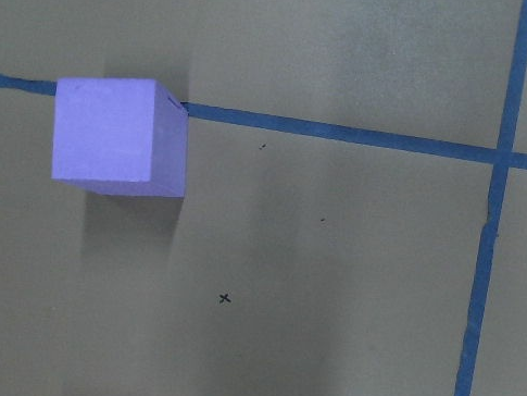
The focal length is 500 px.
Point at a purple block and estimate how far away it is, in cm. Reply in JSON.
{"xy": [121, 128], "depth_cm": 28.6}
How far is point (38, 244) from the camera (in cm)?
34.9
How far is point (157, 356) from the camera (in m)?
0.340
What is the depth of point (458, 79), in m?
0.332
